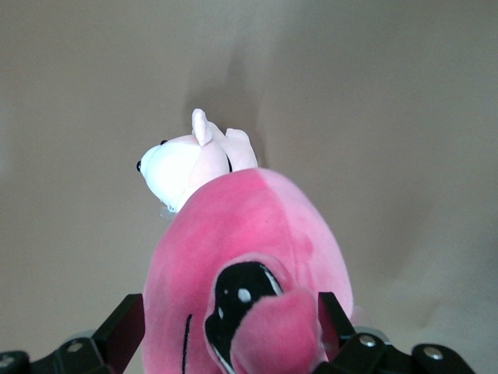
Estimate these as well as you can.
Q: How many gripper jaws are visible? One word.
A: Two
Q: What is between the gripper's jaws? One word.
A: Plush
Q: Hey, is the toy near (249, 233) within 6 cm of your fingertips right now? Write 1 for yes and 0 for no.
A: 1
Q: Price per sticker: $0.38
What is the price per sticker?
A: The price per sticker is $0.38.
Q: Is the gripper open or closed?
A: The gripper is open.
